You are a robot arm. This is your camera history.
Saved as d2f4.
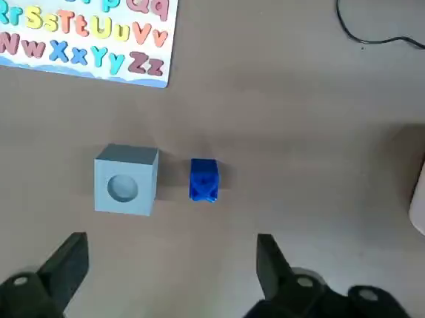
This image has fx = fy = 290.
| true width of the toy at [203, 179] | 2 inches |
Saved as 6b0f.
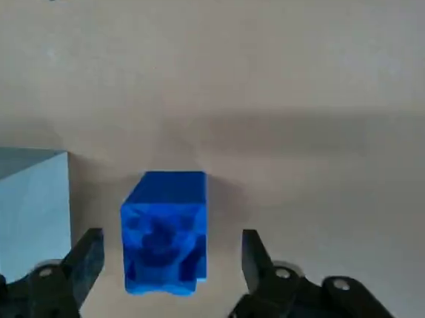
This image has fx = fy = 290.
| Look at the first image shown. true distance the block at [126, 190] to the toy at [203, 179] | 5 inches |
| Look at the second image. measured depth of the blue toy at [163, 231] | 6 inches |
